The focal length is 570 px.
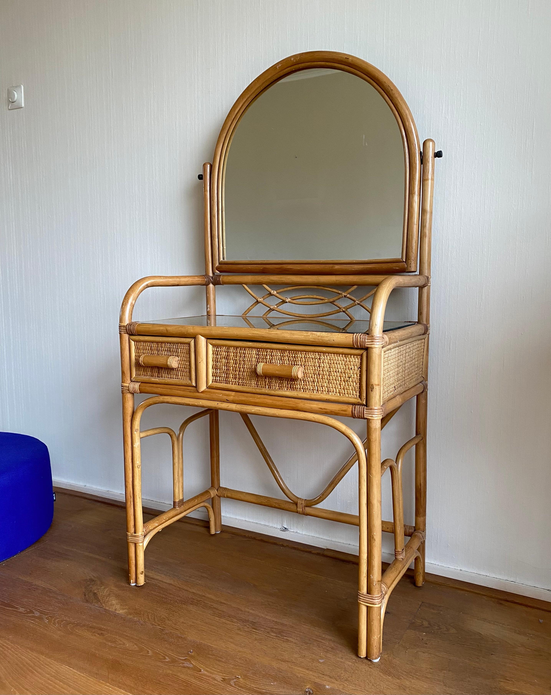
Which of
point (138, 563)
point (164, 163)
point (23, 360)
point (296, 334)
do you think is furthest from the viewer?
point (23, 360)

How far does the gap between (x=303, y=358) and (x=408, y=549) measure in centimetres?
66

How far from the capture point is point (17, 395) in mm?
2562

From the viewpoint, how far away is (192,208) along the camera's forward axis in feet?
6.56

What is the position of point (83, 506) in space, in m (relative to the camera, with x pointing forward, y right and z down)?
(2.27, -0.76, 0.63)

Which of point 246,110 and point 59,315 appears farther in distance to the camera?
point 59,315

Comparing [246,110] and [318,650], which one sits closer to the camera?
[318,650]

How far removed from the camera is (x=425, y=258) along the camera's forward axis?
1.55 meters

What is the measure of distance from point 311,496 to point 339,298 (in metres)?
0.68

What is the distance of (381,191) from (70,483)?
1.79 meters

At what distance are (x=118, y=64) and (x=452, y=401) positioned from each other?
1679mm

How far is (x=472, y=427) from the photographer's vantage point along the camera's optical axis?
163cm

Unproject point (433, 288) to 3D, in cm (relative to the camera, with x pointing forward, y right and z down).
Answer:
(164, 45, -17)

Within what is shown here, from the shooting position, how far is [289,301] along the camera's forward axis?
1763 mm

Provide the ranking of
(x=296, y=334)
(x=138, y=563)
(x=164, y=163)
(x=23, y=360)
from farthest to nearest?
1. (x=23, y=360)
2. (x=164, y=163)
3. (x=138, y=563)
4. (x=296, y=334)

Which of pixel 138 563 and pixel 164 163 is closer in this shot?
pixel 138 563

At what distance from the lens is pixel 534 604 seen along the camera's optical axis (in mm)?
1542

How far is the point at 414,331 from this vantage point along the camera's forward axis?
4.85 feet

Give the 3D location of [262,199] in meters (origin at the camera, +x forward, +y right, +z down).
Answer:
(1.79, -0.04, -0.46)

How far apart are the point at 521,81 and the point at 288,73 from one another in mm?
652

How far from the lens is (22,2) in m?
2.31

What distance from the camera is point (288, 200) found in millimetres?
1760

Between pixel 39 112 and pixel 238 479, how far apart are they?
168 cm
